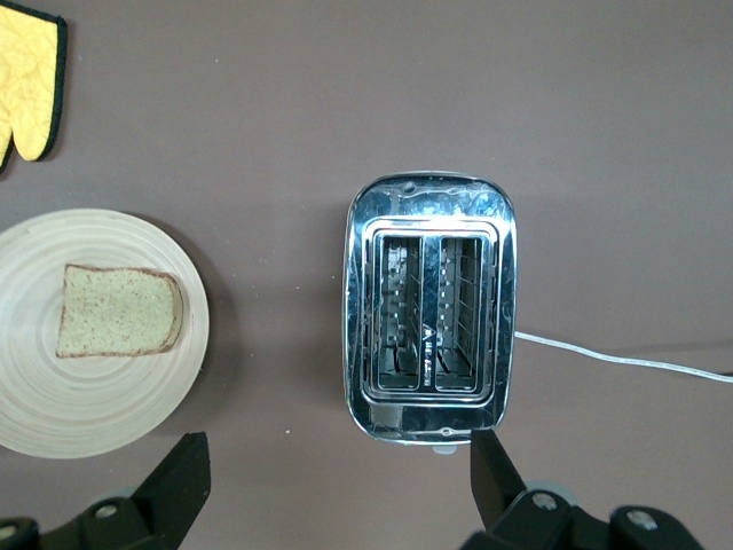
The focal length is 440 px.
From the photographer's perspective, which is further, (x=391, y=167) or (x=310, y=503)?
(x=310, y=503)

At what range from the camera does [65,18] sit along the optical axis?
21.92 inches

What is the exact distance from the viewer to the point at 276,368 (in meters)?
0.59

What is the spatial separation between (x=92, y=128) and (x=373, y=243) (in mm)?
436

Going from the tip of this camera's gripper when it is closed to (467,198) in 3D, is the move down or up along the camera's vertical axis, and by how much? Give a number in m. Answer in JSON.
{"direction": "up", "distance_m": 0.127}

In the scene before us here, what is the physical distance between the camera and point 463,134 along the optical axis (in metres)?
0.55

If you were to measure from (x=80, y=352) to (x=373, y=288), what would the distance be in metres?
0.43

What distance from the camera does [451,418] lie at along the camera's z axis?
0.40 metres

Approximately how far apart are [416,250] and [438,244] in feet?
0.12

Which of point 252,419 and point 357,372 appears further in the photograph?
point 252,419

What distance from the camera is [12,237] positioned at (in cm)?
54.6

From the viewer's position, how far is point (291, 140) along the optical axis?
562 millimetres

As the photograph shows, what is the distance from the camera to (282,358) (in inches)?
23.12

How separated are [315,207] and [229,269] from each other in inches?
5.48

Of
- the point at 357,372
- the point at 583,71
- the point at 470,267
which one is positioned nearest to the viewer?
the point at 357,372

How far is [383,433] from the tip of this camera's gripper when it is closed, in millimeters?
256

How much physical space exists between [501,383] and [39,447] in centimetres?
59.0

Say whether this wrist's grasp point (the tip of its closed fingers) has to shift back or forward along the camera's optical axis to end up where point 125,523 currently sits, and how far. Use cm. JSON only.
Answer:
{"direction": "back", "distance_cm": 6.4}

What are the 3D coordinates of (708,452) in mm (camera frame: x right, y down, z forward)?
(446, 231, 578)

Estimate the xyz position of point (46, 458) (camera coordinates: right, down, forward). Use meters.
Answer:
(-0.450, 0.254, 0.612)

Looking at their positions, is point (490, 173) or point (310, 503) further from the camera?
point (310, 503)

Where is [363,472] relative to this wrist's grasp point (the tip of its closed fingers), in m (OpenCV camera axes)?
(0.003, 0.204, 0.432)

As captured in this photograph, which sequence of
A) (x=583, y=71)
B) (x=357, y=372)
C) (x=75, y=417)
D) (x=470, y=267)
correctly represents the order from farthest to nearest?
1. (x=75, y=417)
2. (x=583, y=71)
3. (x=470, y=267)
4. (x=357, y=372)

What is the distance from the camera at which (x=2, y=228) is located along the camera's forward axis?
0.59m

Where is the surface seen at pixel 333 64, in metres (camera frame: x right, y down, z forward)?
(-0.044, -0.265, 0.552)

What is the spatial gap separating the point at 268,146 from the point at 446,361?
34.4cm

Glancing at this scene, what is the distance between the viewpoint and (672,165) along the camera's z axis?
0.55 metres
